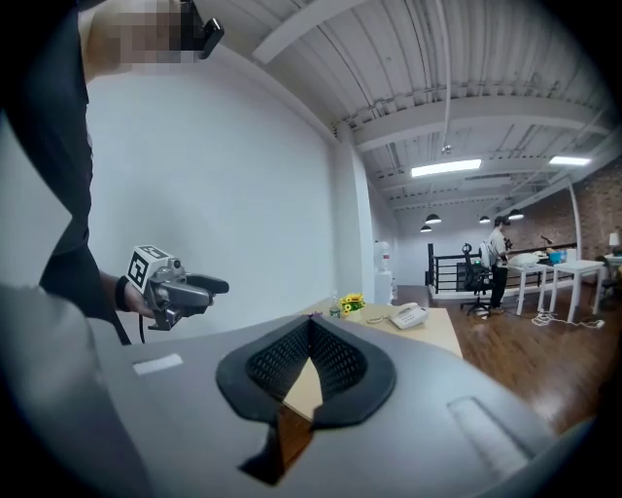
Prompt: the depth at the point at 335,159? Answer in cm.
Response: 171.1

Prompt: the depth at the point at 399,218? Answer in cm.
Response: 531.1

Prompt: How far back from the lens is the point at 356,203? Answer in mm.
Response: 1569

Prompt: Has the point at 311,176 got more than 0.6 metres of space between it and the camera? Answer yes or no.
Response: yes

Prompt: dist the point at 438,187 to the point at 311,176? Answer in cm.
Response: 445.6

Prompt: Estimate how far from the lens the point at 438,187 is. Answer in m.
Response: 3.384

